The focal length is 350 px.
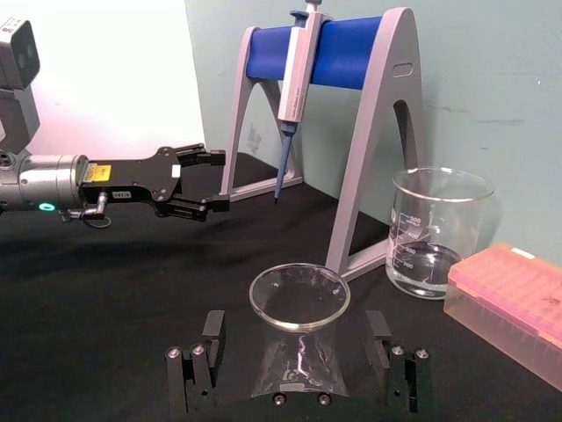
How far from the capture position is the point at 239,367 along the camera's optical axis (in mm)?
296

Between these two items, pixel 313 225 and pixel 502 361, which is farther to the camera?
pixel 313 225

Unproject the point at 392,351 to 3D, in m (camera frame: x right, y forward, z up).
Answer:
(0.045, 0.138, -0.056)

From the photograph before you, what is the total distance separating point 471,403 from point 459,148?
259mm

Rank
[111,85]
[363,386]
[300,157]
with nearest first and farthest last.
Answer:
[363,386] < [300,157] < [111,85]

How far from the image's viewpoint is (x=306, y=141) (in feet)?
2.095

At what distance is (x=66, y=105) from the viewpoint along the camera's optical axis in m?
0.899

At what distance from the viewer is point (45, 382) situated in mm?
289

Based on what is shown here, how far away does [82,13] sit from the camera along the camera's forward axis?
843 millimetres

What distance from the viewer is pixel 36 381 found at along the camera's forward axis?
0.291 metres

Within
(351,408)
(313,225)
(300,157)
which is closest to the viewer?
(351,408)

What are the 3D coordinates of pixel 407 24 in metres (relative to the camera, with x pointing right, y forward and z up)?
(0.116, 0.309, 0.169)

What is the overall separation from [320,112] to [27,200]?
43.0 cm

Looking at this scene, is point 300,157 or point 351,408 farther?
point 300,157

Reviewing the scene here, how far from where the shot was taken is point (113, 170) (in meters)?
0.361

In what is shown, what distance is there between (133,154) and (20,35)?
80.7 cm

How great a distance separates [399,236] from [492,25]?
0.721ft

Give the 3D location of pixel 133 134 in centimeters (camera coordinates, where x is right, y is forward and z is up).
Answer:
(-42.4, 100.2, 22.5)

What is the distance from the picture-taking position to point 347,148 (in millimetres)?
551

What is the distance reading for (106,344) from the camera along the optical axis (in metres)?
0.325

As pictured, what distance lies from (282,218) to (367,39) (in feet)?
0.933

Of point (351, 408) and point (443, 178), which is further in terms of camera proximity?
point (443, 178)

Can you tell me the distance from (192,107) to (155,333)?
0.853 m
